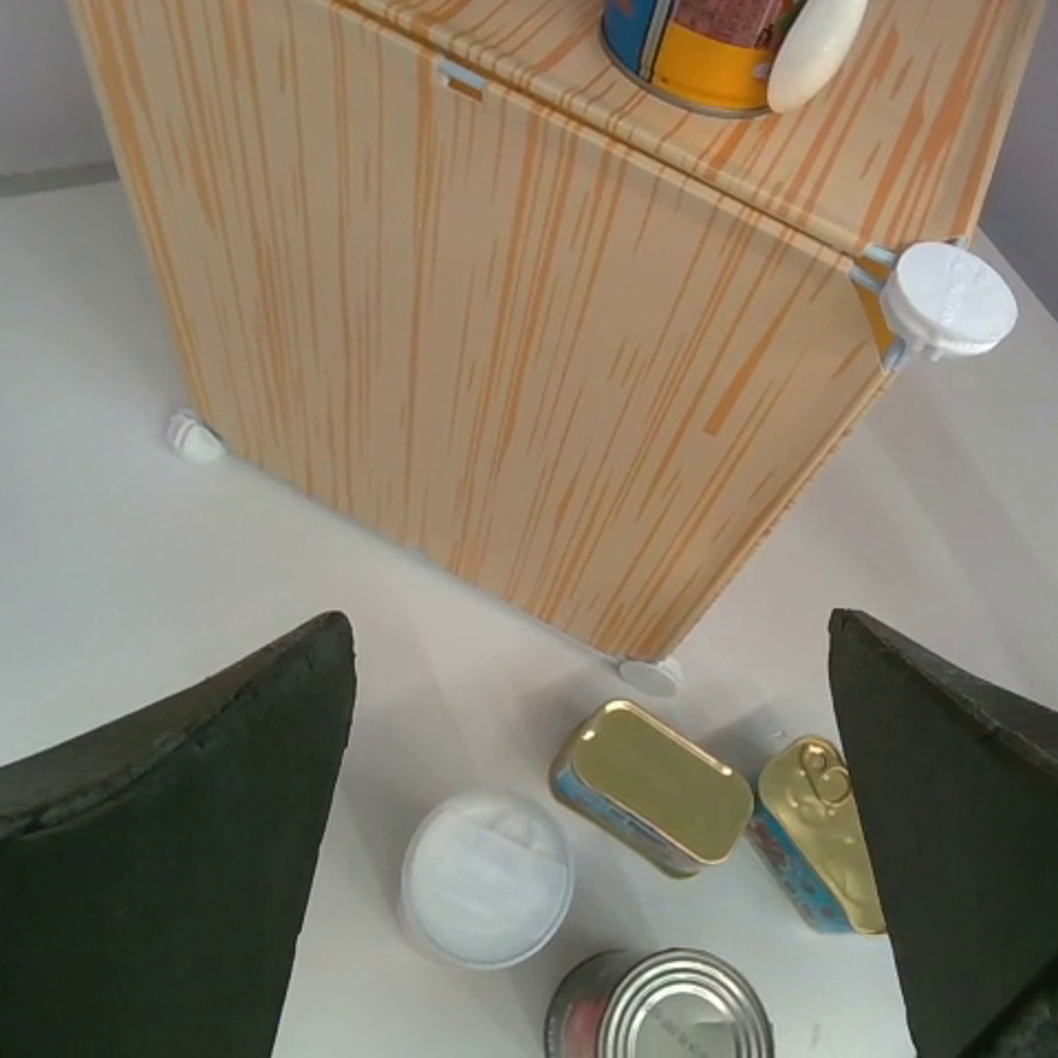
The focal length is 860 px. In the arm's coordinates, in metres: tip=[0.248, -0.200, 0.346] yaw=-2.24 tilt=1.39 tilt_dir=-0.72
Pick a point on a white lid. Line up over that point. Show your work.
White lid: at (490, 880)
Where the gripper would land: (466, 841)
Offset right in the image ≈ 0.010 m
Offset up in the image ≈ -0.014 m
Image right, in the arm's axes = (cos(yaw), sin(yaw)) = (cos(-2.24), sin(-2.24)) = (-0.620, -0.784)
Image up, in the arm's axes = (-sin(yaw), cos(yaw)) = (0.784, -0.620)
Move = offset right * image right + offset up * image up = 0.010 * (-0.620, -0.784) + (-0.014) * (0.784, -0.620) = (-0.017, 0.001) m
Goal = tip + move = (0.248, -0.200) + (-0.017, 0.001) = (0.231, -0.199) m
Distance to move = sqrt((-0.017)^2 + 0.001^2) = 0.017 m
Lined up before moving (within 0.02 m)? 0.017 < 0.02, so yes
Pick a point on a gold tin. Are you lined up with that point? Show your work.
Gold tin: at (627, 770)
Where the gripper would land: (466, 841)
Offset right in the image ≈ 0.085 m
Offset up in the image ≈ 0.048 m
Image right, in the arm's axes = (cos(yaw), sin(yaw)) = (cos(-2.24), sin(-2.24)) = (-0.620, -0.784)
Image up, in the arm's axes = (-sin(yaw), cos(yaw)) = (0.784, -0.620)
Move = offset right * image right + offset up * image up = 0.085 * (-0.620, -0.784) + 0.048 * (0.784, -0.620) = (-0.015, -0.096) m
Goal = tip + move = (0.248, -0.200) + (-0.015, -0.096) = (0.233, -0.296) m
Distance to move = sqrt((-0.015)^2 + (-0.096)^2) = 0.097 m
Lined up (within 0.02 m)? 0.097 >= 0.02, so no
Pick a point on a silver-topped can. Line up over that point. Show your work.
Silver-topped can: at (627, 1003)
Where the gripper would land: (466, 841)
Offset right in the image ≈ 0.067 m
Offset up in the image ≈ -0.057 m
Image right, in the arm's axes = (cos(yaw), sin(yaw)) = (cos(-2.24), sin(-2.24)) = (-0.620, -0.784)
Image up, in the arm's axes = (-sin(yaw), cos(yaw)) = (0.784, -0.620)
Move = offset right * image right + offset up * image up = 0.067 * (-0.620, -0.784) + (-0.057) * (0.784, -0.620) = (-0.086, -0.017) m
Goal = tip + move = (0.248, -0.200) + (-0.086, -0.017) = (0.162, -0.217) m
Distance to move = sqrt((-0.086)^2 + (-0.017)^2) = 0.088 m
Lined up before moving (within 0.02 m)? 0.088 >= 0.02, so no
